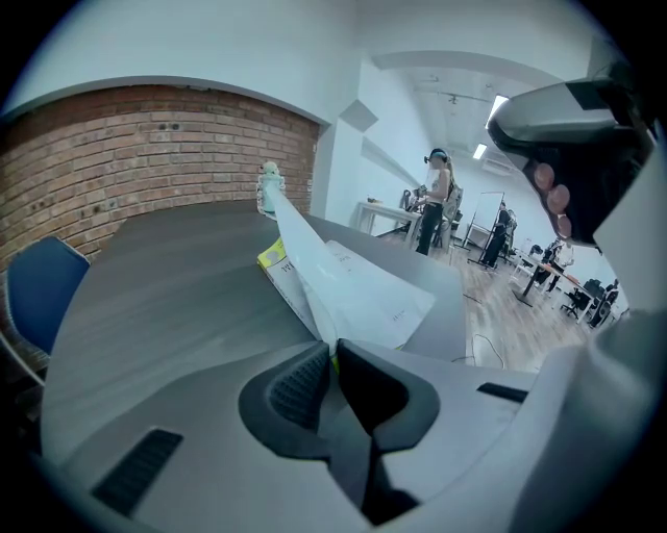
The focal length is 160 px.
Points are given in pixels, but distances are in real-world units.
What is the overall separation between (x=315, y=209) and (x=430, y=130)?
5.048 metres

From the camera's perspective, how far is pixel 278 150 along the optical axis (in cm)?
108.9

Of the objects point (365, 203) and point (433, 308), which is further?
point (365, 203)

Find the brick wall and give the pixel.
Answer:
(156,156)

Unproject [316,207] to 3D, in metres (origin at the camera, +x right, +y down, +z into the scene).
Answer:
(-0.154, -0.560, 1.579)

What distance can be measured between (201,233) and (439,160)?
2484 mm

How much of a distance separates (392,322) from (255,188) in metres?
1.294

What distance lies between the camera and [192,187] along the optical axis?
2.443 feet

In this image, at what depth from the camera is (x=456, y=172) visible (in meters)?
4.179

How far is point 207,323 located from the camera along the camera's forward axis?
0.161 metres

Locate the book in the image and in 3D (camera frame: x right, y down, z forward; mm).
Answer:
(274, 256), at (-111, -10, 300)

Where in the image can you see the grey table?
[156,303]

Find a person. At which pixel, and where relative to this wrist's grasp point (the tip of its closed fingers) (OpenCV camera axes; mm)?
(439, 203), offset (1349, -789, 1592)

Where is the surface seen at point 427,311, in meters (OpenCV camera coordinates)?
(0.157, 0.081, 0.228)

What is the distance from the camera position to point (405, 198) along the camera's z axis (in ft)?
13.206

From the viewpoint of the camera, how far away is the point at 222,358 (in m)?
0.129

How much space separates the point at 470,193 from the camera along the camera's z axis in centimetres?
412.0

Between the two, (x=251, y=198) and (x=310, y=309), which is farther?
(x=251, y=198)

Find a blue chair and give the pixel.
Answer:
(41, 292)

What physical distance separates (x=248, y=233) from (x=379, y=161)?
268.2 cm

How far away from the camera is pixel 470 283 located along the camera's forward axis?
6.997 feet

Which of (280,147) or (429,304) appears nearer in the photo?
(429,304)
